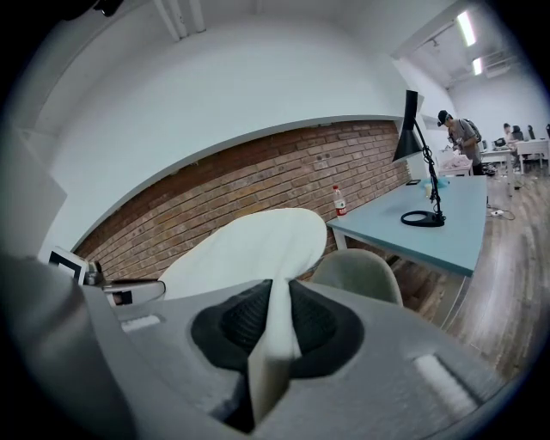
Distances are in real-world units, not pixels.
1. I'd like to know the distance between the spot at pixel (323, 116) and the spot at pixel (380, 115). Reply in plain English.
Going straight from the spot at pixel (323, 116) to the spot at pixel (380, 115) covers 63.2cm.
2. How far off is the spot at pixel (229, 136) from whoever took this picture? Reply in plain English.
The camera sees the spot at pixel (229, 136) at a depth of 60.1cm.
3. Tell me which of the spot at pixel (392, 227) and the spot at pixel (295, 141) is more distant from the lens. Reply in plain English.
Between the spot at pixel (392, 227) and the spot at pixel (295, 141), the one lying at greater depth is the spot at pixel (295, 141).
4. Tell me the distance from the camera to the spot at pixel (326, 167). Reply in plain English.
The camera is separated from the spot at pixel (326, 167) by 85.1cm.
5. Camera distance of the spot at pixel (210, 222)? Reply in plain English.
The distance from the camera to the spot at pixel (210, 222) comes out to 75.2cm.
6. Camera-to-spot at pixel (380, 115) range? Reply in plain English.
The spot at pixel (380, 115) sits 76.2cm from the camera.
7. Estimate how far from the lens the spot at pixel (323, 116) is. Reply in plain English.
As far as I can tell, the spot at pixel (323, 116) is 67.6cm from the camera.
8. Please compute the straight-line distance between the spot at pixel (210, 222) and the spot at pixel (295, 141). Reply in plain English.
The spot at pixel (210, 222) and the spot at pixel (295, 141) are 76.2cm apart.
